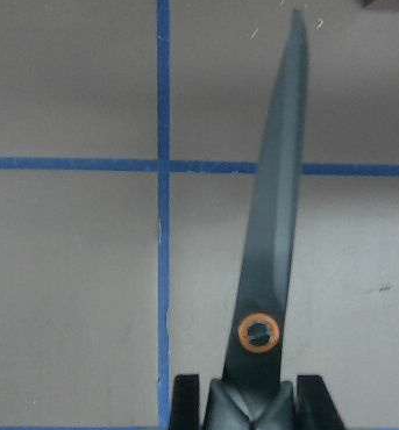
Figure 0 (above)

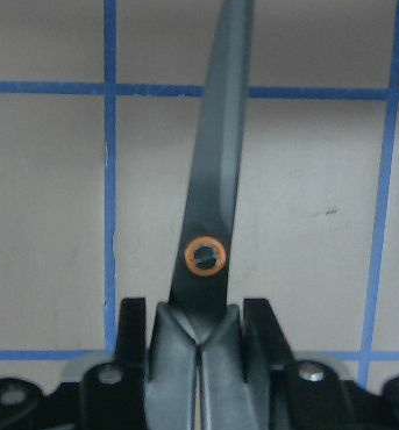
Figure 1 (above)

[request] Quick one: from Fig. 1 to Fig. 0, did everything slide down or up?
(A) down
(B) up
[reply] (A) down
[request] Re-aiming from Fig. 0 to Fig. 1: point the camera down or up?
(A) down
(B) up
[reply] (A) down
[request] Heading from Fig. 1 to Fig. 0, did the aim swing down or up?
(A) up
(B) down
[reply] (A) up
